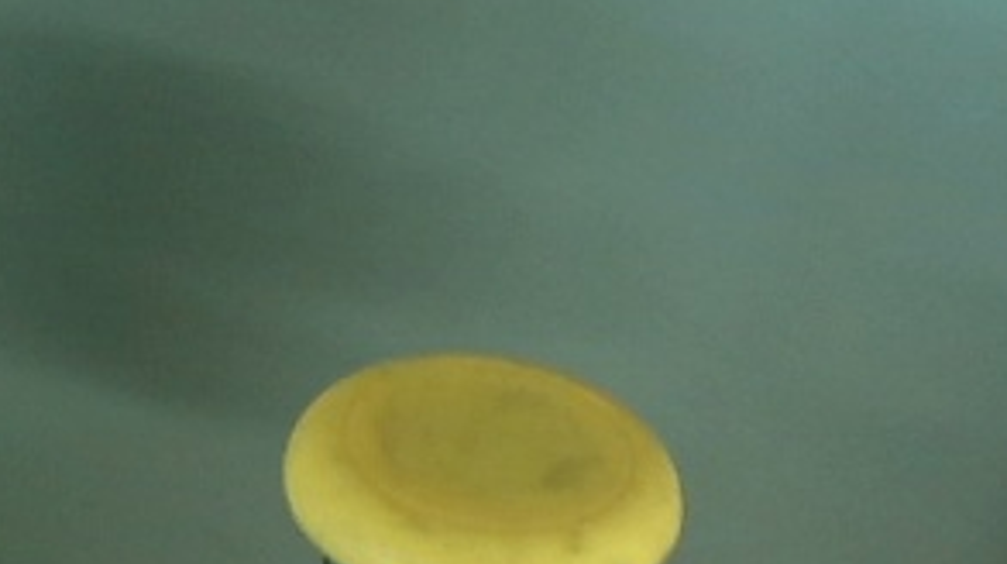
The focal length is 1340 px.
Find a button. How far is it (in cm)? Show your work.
Pixel: (482, 486)
Edge pixels: (289, 435), (674, 540)
Size in pixels = sqrt((674 - 289)^2 + (540 - 435)^2) = 399 px
Real size ≈ 4.0 cm
Depth = focal length * real size / size in pixels = 1340 * 4.0 / 399 = 13.4 cm
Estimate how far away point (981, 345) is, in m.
0.320
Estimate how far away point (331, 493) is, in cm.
12.9
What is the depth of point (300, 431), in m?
0.137
